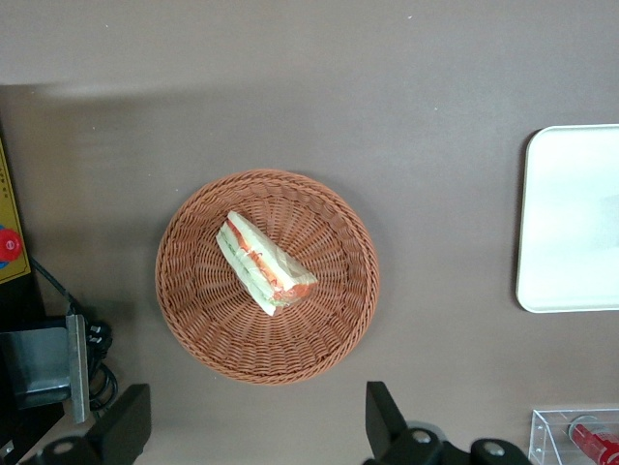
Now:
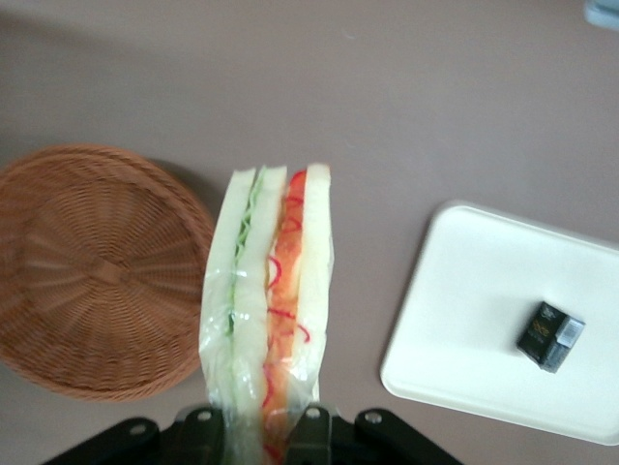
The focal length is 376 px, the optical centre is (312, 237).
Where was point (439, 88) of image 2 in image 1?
[499, 34]
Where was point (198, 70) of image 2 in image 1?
[295, 88]
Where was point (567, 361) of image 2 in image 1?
out of view
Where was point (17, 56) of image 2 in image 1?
[156, 126]
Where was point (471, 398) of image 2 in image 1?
[605, 297]
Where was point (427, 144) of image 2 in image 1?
[501, 86]
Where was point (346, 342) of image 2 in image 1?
[478, 278]
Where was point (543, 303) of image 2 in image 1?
out of view
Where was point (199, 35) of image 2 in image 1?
[288, 59]
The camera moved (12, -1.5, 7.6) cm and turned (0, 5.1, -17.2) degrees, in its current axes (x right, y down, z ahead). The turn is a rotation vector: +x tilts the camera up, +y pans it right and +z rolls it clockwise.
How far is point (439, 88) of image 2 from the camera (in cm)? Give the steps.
In image 1: (499, 34)
Lens distortion: small
With the camera's turn undone = (499, 34) rotated by (0, -5.1, 17.2) degrees = (508, 100)
Disparity in x = 508 - 439 = 69 px
Pixels from centre = 508 - 312 = 196 px
Depth = (focal length * move right - pixels from centre * move ahead) / disparity = (376 * 12 - 196 * 7.6) / 69 = (4512 - 1489.6) / 69 = 3022.4 / 69 = 43.8 cm
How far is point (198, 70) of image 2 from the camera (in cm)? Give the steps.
In image 1: (295, 88)
Lens distortion: small
With the camera's turn undone = (295, 88) rotated by (0, -5.1, 17.2) degrees = (307, 84)
Disparity in x = 307 - 198 = 109 px
Pixels from centre = 307 - 312 = -5 px
Depth = (focal length * move right - pixels from centre * move ahead) / disparity = (376 * 12 - (-5) * 7.6) / 109 = (4512 - (-38)) / 109 = 4550 / 109 = 41.7 cm
